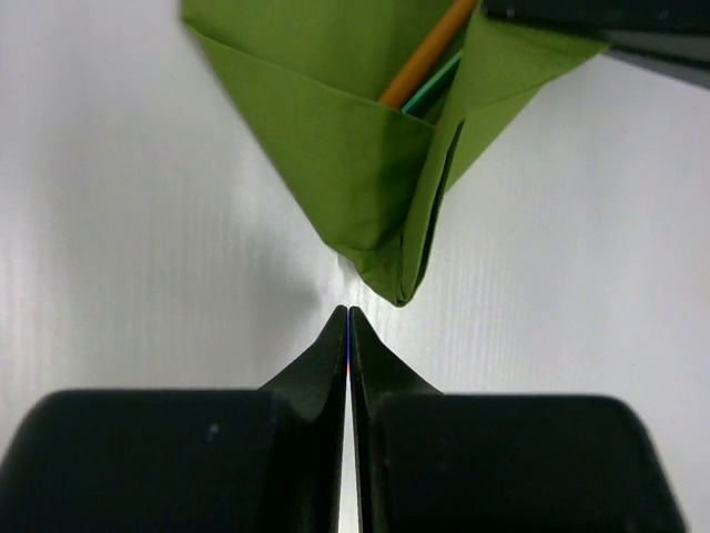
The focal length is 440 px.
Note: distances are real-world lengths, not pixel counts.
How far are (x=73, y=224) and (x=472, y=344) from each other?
0.525ft

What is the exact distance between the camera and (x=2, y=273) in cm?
13.0

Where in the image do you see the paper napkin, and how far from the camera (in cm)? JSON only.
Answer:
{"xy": [334, 133], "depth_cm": 15.4}

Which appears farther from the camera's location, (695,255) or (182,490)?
(695,255)

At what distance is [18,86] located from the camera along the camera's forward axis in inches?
4.95

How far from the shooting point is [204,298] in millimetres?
152

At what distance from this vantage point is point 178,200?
5.70 inches

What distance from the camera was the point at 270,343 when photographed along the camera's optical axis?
16.3 centimetres

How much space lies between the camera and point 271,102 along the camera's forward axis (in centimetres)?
14.7

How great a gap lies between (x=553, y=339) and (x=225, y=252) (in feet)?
0.521

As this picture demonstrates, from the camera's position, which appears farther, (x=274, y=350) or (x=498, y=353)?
(x=498, y=353)

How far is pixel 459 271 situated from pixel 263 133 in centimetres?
9.8

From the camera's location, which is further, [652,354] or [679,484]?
[679,484]

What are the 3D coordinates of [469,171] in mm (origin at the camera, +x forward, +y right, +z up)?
(183, 48, 41)

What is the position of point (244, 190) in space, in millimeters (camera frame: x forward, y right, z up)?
(152, -39, 27)

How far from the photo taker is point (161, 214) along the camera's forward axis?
0.144m

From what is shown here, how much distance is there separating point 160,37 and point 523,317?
182 millimetres

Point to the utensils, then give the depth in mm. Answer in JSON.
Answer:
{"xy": [427, 57], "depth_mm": 158}

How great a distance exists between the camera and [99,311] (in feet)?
0.463
